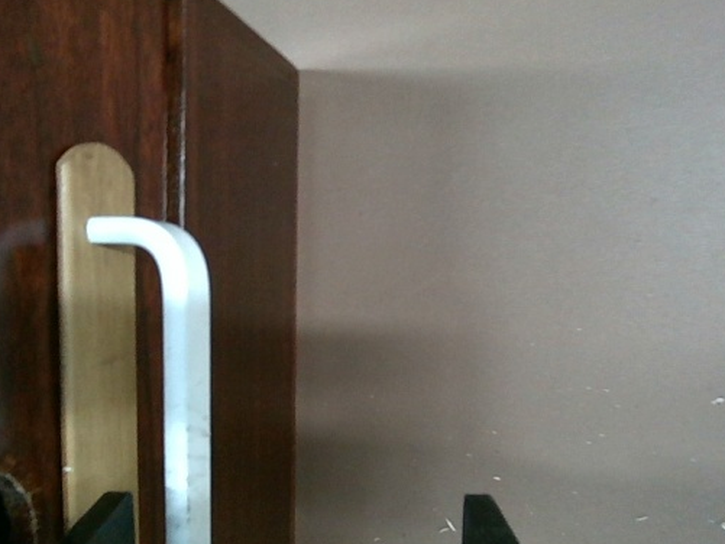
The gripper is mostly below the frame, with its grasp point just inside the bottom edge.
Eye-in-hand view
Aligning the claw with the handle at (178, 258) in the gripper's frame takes 3cm left and 8cm up.
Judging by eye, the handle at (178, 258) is 14cm from the camera.
